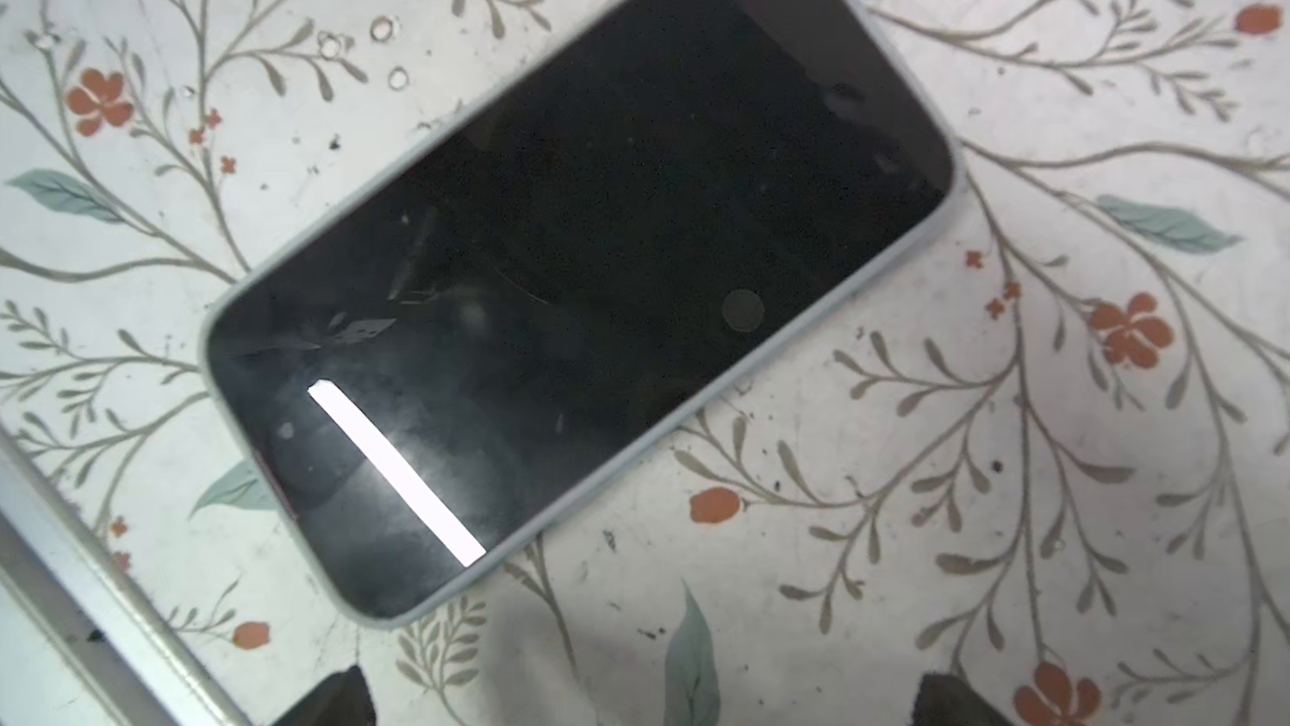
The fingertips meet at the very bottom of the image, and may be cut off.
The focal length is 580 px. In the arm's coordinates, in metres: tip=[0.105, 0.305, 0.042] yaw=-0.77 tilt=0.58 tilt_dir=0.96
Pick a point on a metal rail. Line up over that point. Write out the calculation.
Metal rail: at (3, 592)
Going straight down, the gripper lands at: (653, 650)
Error right in the image ≈ -0.146 m
Error up in the image ≈ 0.009 m
Image right, in the arm's axes = (cos(yaw), sin(yaw)) = (cos(-0.77), sin(-0.77)) = (0.718, -0.696)
Image up, in the arm's axes = (-sin(yaw), cos(yaw)) = (0.696, 0.718)
Move = error right × image right + error up × image up = -0.146 × (0.718, -0.696) + 0.009 × (0.696, 0.718) = (-0.099, 0.108) m
New position = tip + move = (0.105, 0.305) + (-0.099, 0.108) = (0.006, 0.413) m
Distance to move = √((-0.099)² + 0.108²) = 0.147 m
Already lined up (within 0.02 m)? 0.147 ≥ 0.02, so no
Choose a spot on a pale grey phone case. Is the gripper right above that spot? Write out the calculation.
Pale grey phone case: at (576, 271)
Going straight down, the gripper lands at: (653, 650)
Error right in the image ≈ -0.015 m
Error up in the image ≈ 0.073 m
Image right, in the arm's axes = (cos(yaw), sin(yaw)) = (cos(-0.77), sin(-0.77)) = (0.718, -0.696)
Image up, in the arm's axes = (-sin(yaw), cos(yaw)) = (0.696, 0.718)
Move = error right × image right + error up × image up = -0.015 × (0.718, -0.696) + 0.073 × (0.696, 0.718) = (0.040, 0.063) m
New position = tip + move = (0.105, 0.305) + (0.040, 0.063) = (0.145, 0.368) m
Distance to move = √(0.040² + 0.063²) = 0.075 m
Lined up (within 0.02 m)? 0.075 ≥ 0.02, so no
